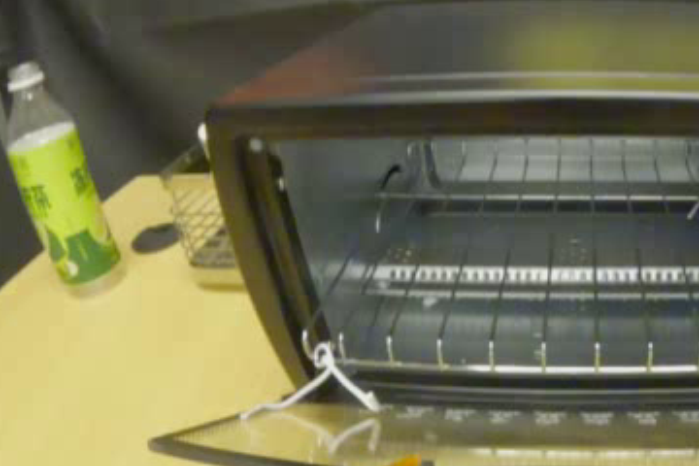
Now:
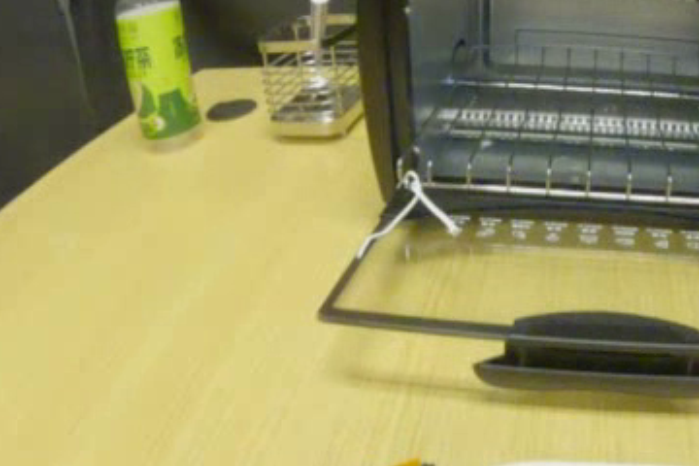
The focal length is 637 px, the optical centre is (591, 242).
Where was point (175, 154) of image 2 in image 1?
[98, 298]
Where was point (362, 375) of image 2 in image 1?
out of view
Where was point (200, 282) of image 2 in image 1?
out of view
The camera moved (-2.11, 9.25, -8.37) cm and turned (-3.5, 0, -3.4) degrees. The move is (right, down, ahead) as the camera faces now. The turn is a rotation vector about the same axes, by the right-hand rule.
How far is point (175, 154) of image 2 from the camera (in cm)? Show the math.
In image 1: (98, 298)
Lens distortion: too large to triangulate
Estimated depth ≈ 47.9 cm
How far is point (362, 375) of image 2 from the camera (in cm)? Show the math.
In image 1: out of view, so can't triangulate
Estimated depth ≈ 29.1 cm
